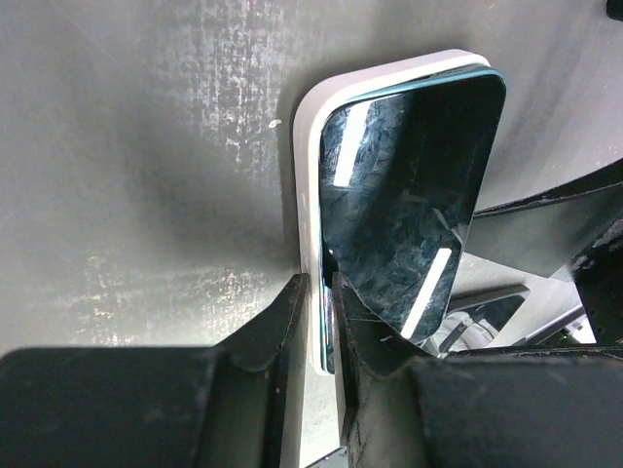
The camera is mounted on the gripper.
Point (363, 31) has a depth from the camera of 10.8 centimeters.
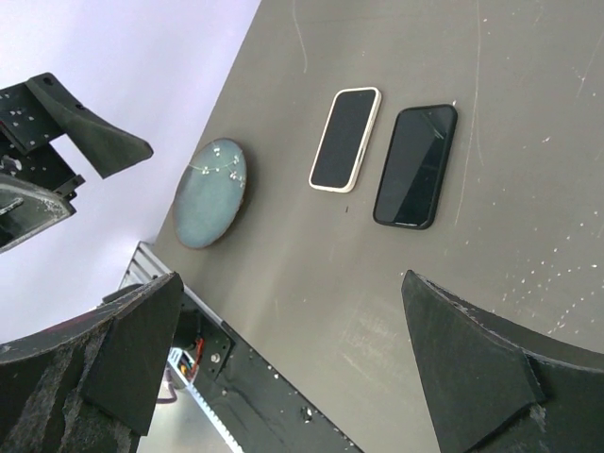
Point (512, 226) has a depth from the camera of 36.1 centimeters.
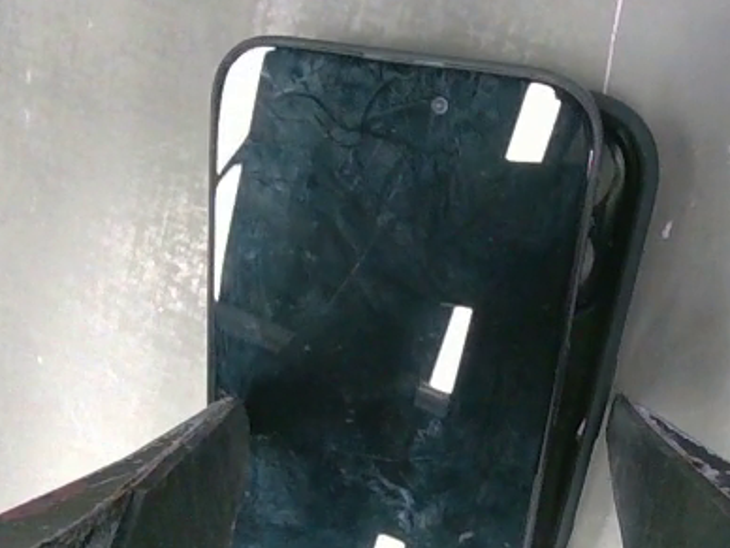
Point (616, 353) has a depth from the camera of 14.6 centimeters.
